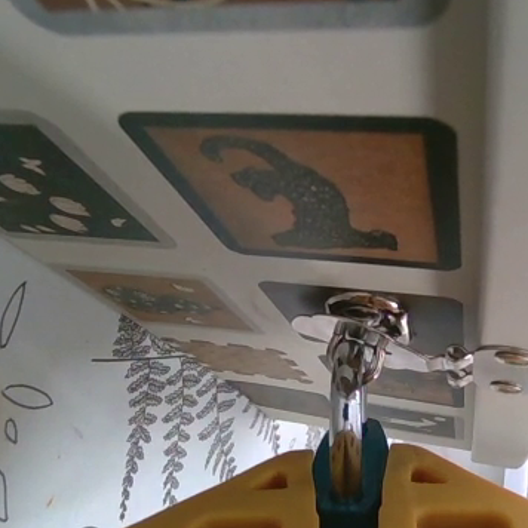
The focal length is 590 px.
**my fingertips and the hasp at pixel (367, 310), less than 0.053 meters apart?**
yep

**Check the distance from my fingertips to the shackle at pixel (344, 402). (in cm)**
Something like 2.0 centimeters.

